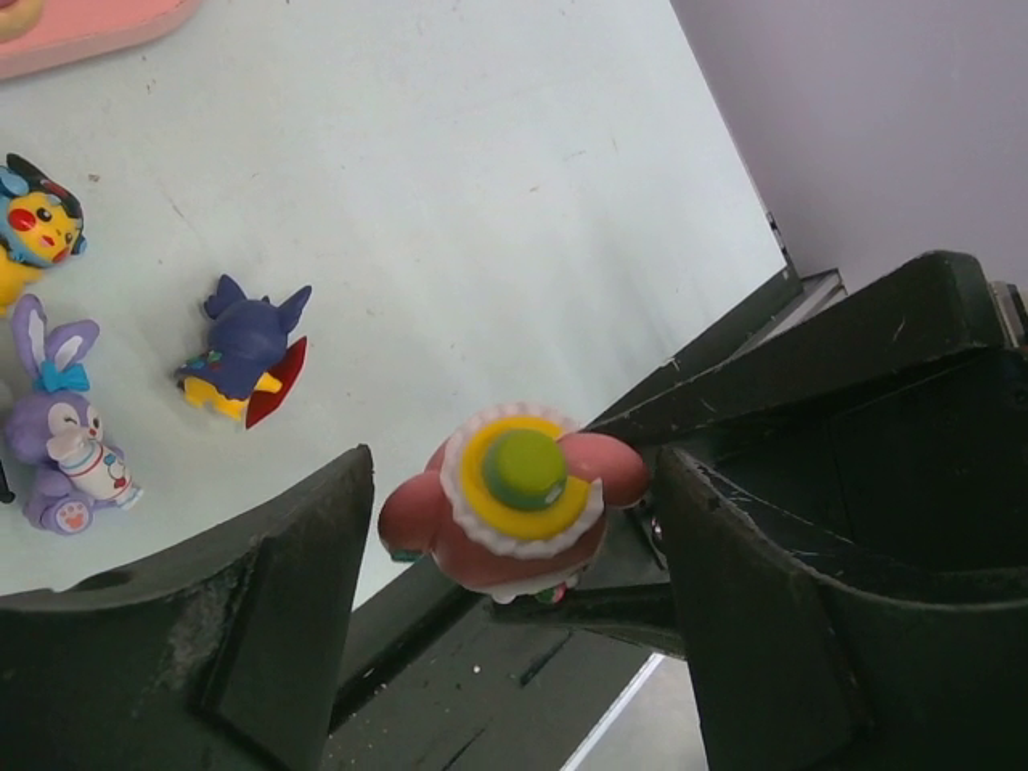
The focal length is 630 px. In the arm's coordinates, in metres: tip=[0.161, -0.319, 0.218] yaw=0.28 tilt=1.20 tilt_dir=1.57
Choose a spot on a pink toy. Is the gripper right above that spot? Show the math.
Pink toy: at (518, 506)
Going straight down, the gripper lands at: (511, 465)
Gap right in the picture ≈ -0.015 m
Gap up in the picture ≈ -0.011 m
Picture right, in the arm's axes = (cos(yaw), sin(yaw)) = (cos(0.28), sin(0.28)) = (0.961, 0.276)
Picture up, in the arm's axes = (-sin(yaw), cos(yaw)) = (-0.276, 0.961)
Move = gap right × picture right + gap up × picture up = -0.015 × (0.961, 0.276) + (-0.011) × (-0.276, 0.961) = (-0.011, -0.015) m
Goal = tip + move = (0.161, -0.319) + (-0.011, -0.015) = (0.150, -0.334) m
Length of the move = √((-0.011)² + (-0.015)²) = 0.019 m
Lined up (within 0.02 m)? 0.019 < 0.02, so yes
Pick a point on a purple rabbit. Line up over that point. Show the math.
Purple rabbit: at (61, 426)
Going straight down, the gripper lands at: (511, 465)
Gap right in the picture ≈ -0.094 m
Gap up in the picture ≈ 0.026 m
Picture right, in the arm's axes = (cos(yaw), sin(yaw)) = (cos(0.28), sin(0.28)) = (0.961, 0.276)
Picture up, in the arm's axes = (-sin(yaw), cos(yaw)) = (-0.276, 0.961)
Move = gap right × picture right + gap up × picture up = -0.094 × (0.961, 0.276) + 0.026 × (-0.276, 0.961) = (-0.098, -0.001) m
Goal = tip + move = (0.161, -0.319) + (-0.098, -0.001) = (0.063, -0.320) m
Length of the move = √((-0.098)² + (-0.001)²) = 0.098 m
Lined up before moving (within 0.02 m)? 0.098 ≥ 0.02, so no
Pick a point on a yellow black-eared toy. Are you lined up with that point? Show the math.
Yellow black-eared toy: at (32, 225)
Going straight down, the gripper lands at: (511, 465)
Gap right in the picture ≈ -0.114 m
Gap up in the picture ≈ 0.103 m
Picture right, in the arm's axes = (cos(yaw), sin(yaw)) = (cos(0.28), sin(0.28)) = (0.961, 0.276)
Picture up, in the arm's axes = (-sin(yaw), cos(yaw)) = (-0.276, 0.961)
Move = gap right × picture right + gap up × picture up = -0.114 × (0.961, 0.276) + 0.103 × (-0.276, 0.961) = (-0.138, 0.068) m
Goal = tip + move = (0.161, -0.319) + (-0.138, 0.068) = (0.023, -0.251) m
Length of the move = √((-0.138)² + 0.068²) = 0.154 m
Lined up (within 0.02 m)? 0.154 ≥ 0.02, so no
